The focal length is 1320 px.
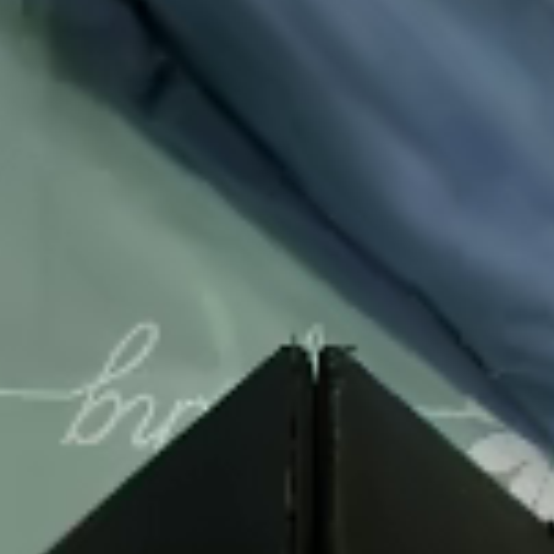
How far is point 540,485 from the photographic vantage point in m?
0.501

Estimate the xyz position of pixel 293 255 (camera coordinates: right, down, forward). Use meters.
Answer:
(0.005, -0.007, 0.434)

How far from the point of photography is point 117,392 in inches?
15.30

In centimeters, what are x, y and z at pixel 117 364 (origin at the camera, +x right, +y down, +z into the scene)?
(-4.6, 2.5, 38.9)

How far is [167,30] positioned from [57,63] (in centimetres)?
3.6

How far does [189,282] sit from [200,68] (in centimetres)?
6.6

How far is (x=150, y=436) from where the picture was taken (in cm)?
39.5

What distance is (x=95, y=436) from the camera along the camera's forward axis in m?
0.383

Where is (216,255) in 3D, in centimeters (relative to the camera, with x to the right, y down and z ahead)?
(-1.9, -0.7, 41.5)

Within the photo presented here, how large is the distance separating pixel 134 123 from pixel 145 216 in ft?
0.094

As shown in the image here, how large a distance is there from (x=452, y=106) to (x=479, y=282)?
6.1cm

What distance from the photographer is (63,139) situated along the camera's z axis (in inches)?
15.12

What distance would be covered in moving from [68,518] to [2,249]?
78 mm

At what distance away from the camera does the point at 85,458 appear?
380mm

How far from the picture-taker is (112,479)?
386mm

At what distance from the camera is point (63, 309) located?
38.0 centimetres

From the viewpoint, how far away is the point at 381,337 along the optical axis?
1.492ft

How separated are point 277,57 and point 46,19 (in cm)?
6.9
